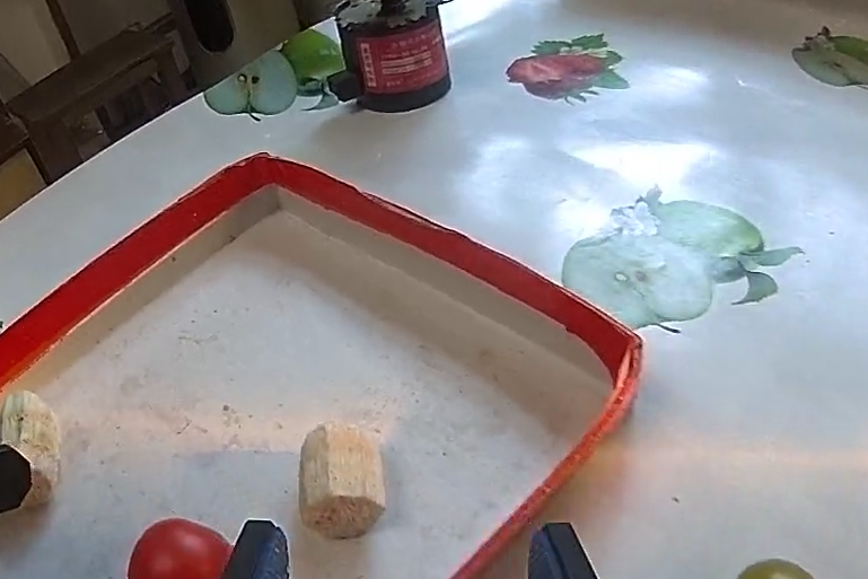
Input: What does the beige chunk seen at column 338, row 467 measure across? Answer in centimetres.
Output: I'd put it at 2.4 centimeters.
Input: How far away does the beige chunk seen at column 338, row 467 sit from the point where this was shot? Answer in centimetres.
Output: Close to 19.5 centimeters.
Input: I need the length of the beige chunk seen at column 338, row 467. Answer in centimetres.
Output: 3.4 centimeters, roughly.
